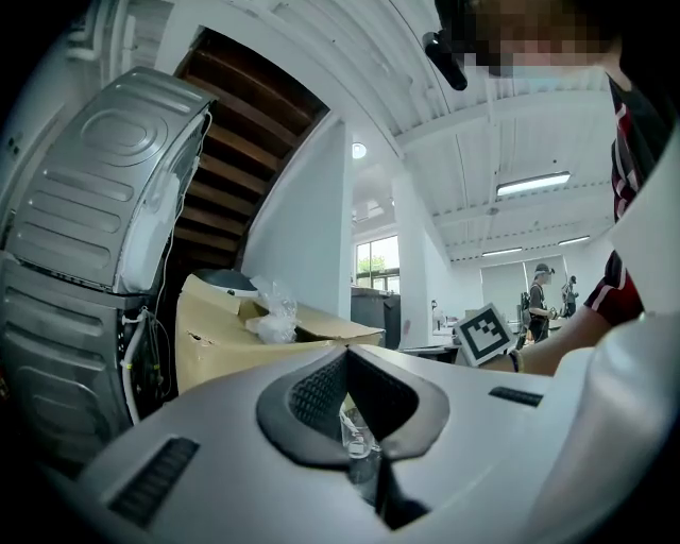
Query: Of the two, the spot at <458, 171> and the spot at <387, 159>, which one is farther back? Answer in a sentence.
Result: The spot at <458, 171> is farther.
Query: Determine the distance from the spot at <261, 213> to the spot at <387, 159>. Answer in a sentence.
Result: My estimate is 1.65m.
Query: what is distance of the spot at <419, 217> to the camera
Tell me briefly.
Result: 1.51m from the camera.
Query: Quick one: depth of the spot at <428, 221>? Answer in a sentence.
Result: The spot at <428, 221> sits about 2.69m away.
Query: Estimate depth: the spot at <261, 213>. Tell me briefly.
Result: Estimated at 1.91m.
